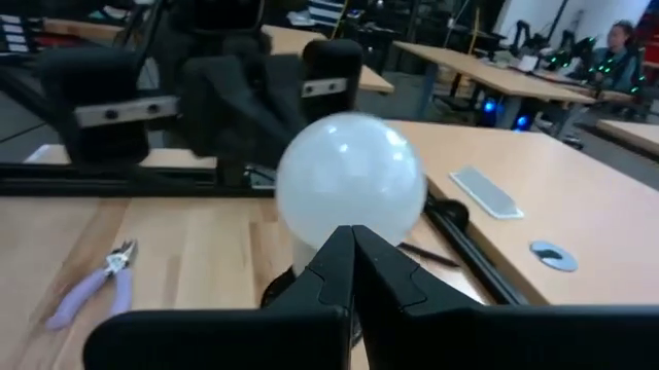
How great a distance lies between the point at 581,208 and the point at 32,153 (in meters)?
1.125

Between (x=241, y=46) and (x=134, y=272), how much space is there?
0.338 metres

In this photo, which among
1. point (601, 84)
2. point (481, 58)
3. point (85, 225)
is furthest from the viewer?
point (481, 58)

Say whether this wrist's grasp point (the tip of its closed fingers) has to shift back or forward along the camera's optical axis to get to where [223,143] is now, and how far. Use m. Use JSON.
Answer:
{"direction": "forward", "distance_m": 0.080}

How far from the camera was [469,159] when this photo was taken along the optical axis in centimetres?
91.3

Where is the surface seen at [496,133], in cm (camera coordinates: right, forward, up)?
(60.3, 118.4, 17.6)

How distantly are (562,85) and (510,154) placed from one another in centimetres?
234.4

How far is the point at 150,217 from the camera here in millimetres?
503

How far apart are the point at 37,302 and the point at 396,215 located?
0.424m

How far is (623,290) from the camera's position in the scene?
530 mm

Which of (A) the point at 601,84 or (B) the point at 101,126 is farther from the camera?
(A) the point at 601,84

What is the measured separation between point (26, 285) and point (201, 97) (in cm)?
36.9

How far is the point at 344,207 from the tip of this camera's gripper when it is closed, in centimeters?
1.4

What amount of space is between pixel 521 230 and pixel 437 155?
0.318 metres

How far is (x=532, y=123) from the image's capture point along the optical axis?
3037 millimetres

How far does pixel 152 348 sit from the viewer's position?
0.111ft

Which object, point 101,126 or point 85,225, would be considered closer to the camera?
point 101,126

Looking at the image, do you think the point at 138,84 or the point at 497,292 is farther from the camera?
the point at 497,292

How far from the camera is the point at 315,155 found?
0.121 metres

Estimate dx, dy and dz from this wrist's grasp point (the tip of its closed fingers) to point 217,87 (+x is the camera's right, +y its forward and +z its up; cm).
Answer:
(-6.7, 6.4, 6.8)

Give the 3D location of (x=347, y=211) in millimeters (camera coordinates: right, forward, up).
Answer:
(7, 118, -10)

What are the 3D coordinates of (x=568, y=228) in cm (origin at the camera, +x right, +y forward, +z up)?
(48.9, 67.1, -9.4)

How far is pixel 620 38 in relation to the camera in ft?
9.808

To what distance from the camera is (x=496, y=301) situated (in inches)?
18.56

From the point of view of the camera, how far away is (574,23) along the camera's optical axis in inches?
176.45

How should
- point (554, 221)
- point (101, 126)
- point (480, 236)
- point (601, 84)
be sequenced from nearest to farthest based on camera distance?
point (101, 126)
point (480, 236)
point (554, 221)
point (601, 84)

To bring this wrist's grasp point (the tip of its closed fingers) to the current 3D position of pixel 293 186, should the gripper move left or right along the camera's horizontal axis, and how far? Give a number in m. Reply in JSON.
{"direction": "left", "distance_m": 0.022}
